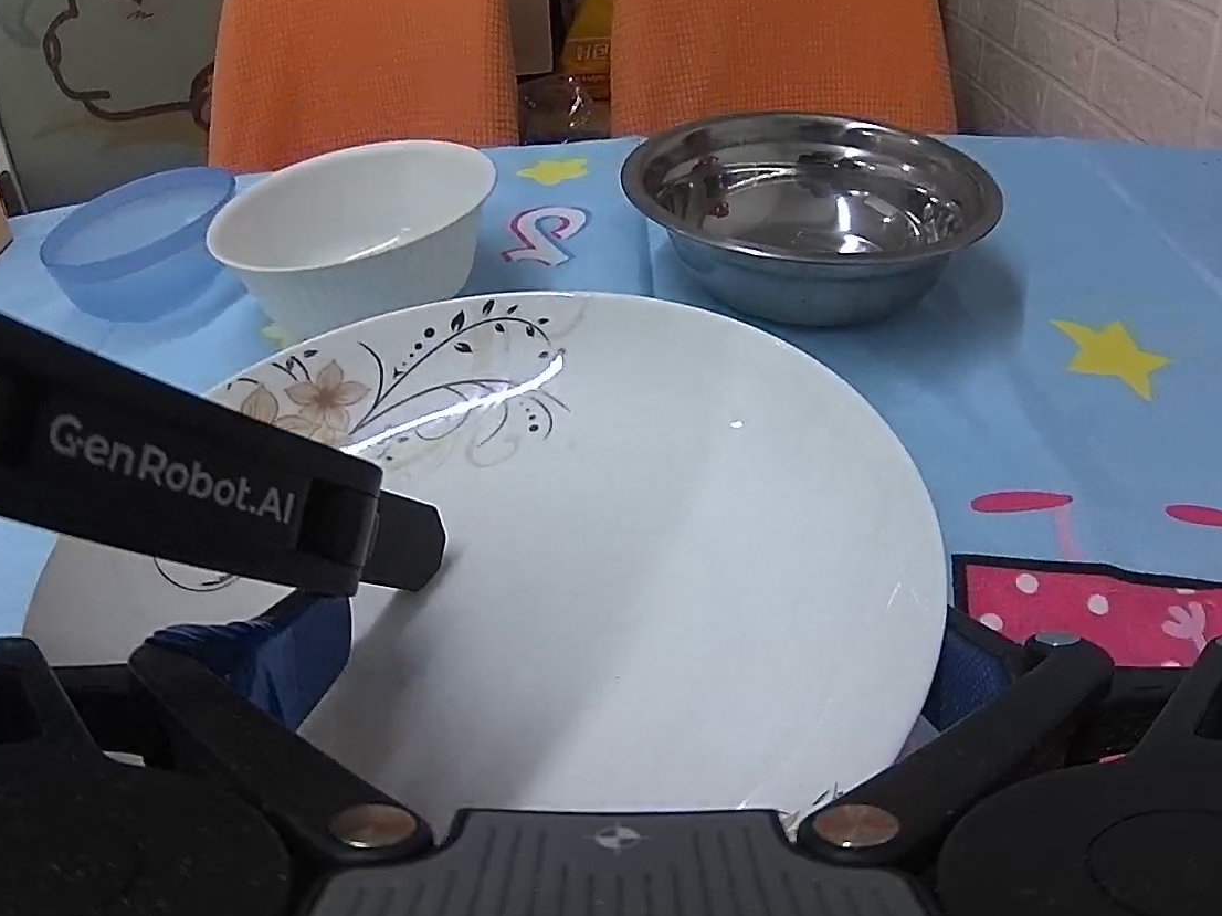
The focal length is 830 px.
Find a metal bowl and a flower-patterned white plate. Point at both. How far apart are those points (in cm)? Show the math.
Metal bowl: at (797, 218), depth ~ 33.2 cm
Flower-patterned white plate: at (686, 597), depth ~ 15.0 cm
Difference across the image ~ 12.4 cm
Depth difference = 33.2 - 15.0 = 18.2 cm
Straight-line distance = sqrt(difference across the image**2 + depth difference**2) = sqrt(12.4**2 + 18.2**2) = 22.0 cm
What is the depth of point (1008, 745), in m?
0.066
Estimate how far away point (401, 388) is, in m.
0.195
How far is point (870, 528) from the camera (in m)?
0.135
